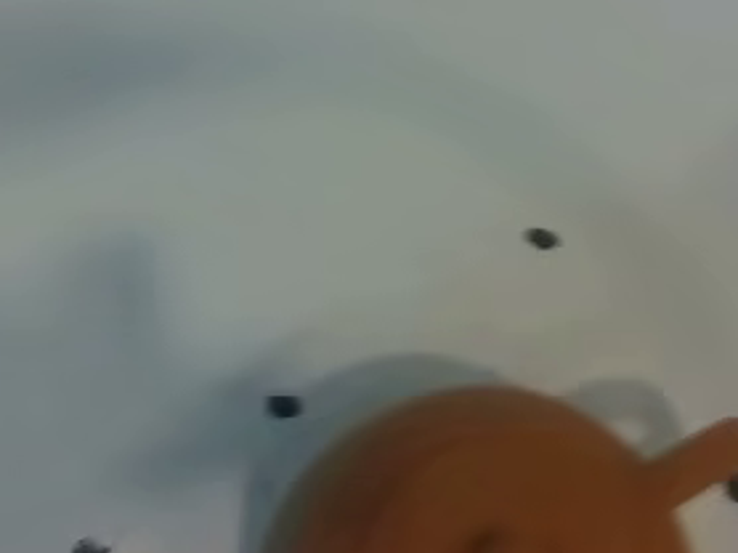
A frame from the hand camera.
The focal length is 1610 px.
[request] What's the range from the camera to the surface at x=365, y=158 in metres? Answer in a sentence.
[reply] Seen from the camera, the surface at x=365, y=158 lies at a depth of 0.425 meters.
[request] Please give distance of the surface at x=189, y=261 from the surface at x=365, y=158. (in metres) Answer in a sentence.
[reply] As the crow flies, the surface at x=189, y=261 to the surface at x=365, y=158 is 0.054 meters.
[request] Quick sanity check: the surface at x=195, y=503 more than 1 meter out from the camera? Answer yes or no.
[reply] no
